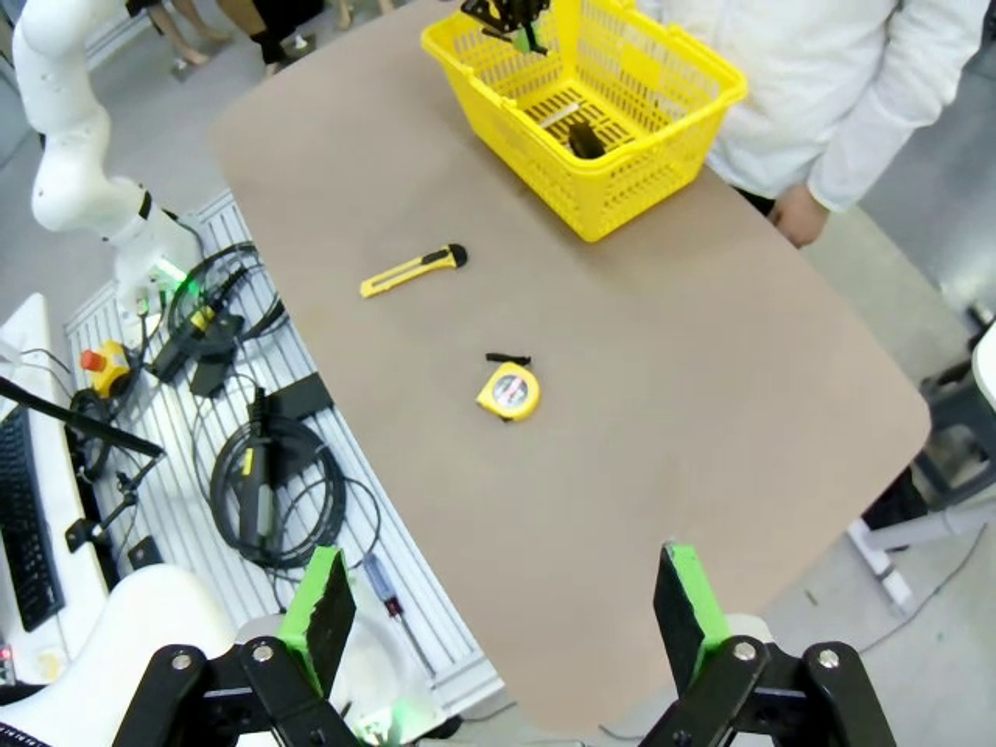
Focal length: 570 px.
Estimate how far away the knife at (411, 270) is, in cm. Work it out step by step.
True size ≈ 14.5 cm
Edges: (360, 288), (466, 251)
Apparent size = √((466 − 360)² + (288 − 251)²) = 112 px
Distance = focal length × true size ÷ apparent size = 570 × 14.5 ÷ 112 = 73.8 cm
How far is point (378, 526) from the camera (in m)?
0.75
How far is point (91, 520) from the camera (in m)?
0.79
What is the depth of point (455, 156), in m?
0.78
